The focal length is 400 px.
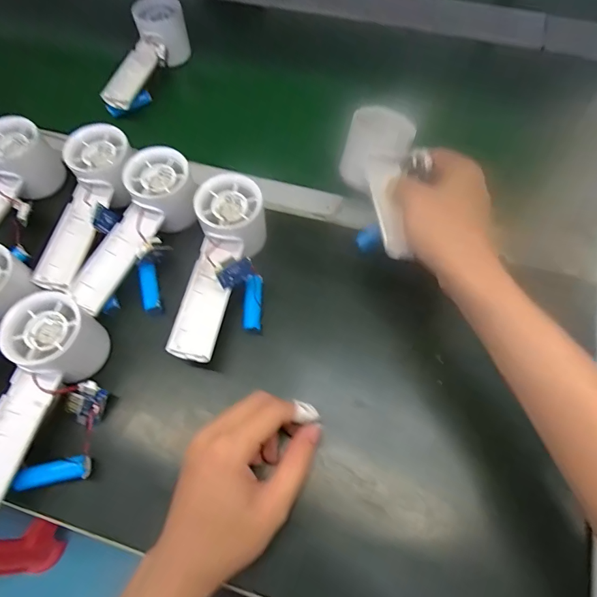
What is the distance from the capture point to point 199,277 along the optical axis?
1.110 ft

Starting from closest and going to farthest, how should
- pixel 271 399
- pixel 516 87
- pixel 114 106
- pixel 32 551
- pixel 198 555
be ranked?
pixel 198 555
pixel 271 399
pixel 114 106
pixel 516 87
pixel 32 551

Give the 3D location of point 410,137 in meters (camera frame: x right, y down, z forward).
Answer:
(0.099, -0.142, 0.354)

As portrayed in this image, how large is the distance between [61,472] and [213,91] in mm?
549

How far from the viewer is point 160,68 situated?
0.477m

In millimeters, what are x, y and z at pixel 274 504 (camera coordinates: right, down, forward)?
(-15, 125, 244)

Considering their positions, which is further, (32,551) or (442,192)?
(32,551)

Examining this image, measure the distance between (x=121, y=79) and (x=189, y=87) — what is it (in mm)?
126

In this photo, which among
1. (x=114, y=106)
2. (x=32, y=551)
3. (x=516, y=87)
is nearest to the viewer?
(x=114, y=106)

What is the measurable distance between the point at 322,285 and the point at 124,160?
216 mm

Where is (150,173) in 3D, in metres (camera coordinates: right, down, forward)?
(-0.135, -0.114, 0.365)

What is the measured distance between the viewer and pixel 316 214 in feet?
1.297

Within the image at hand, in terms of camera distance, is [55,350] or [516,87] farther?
[516,87]

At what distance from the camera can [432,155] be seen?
12.73 inches

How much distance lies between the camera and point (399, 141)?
0.354m

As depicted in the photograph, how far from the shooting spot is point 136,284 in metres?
0.360

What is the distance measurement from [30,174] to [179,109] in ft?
0.816

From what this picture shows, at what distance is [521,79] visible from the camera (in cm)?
67.5

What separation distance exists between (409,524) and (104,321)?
0.931 feet

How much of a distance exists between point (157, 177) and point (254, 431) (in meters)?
0.248

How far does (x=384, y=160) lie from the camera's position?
352 millimetres

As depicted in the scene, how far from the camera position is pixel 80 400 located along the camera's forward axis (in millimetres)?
304

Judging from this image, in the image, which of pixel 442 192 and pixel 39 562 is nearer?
pixel 442 192
